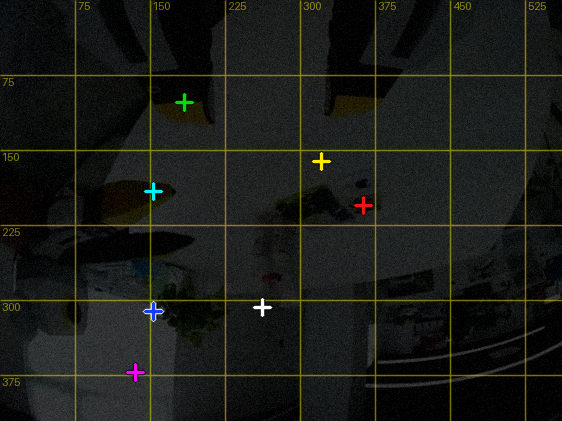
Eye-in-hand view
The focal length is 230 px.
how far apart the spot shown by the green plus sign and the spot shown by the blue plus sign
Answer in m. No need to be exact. 2.50m.
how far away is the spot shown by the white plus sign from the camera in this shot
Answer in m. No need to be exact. 3.03m.
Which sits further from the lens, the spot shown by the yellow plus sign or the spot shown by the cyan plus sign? The spot shown by the yellow plus sign.
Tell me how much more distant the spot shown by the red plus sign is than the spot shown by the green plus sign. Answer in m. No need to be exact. 0.34m.
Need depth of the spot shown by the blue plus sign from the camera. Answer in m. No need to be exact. 1.93m.
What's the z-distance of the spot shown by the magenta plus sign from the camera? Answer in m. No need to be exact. 1.52m.
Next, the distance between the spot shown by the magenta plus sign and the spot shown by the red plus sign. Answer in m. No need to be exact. 2.55m.
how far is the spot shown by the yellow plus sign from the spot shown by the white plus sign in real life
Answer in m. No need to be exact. 3.09m.
